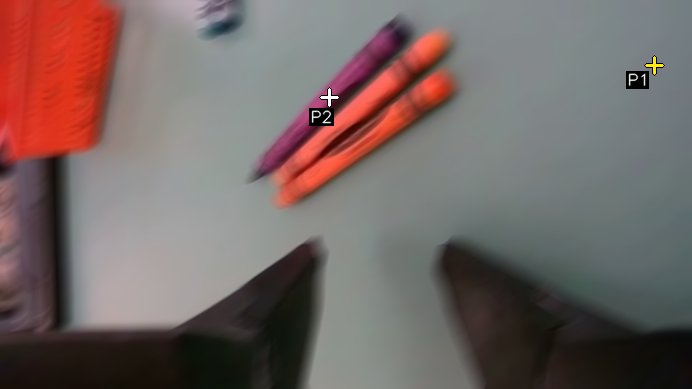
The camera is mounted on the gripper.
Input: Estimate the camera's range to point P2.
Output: ~12.8 cm
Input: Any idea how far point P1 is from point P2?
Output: ~9.1 cm
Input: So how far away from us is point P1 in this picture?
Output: ~7.9 cm
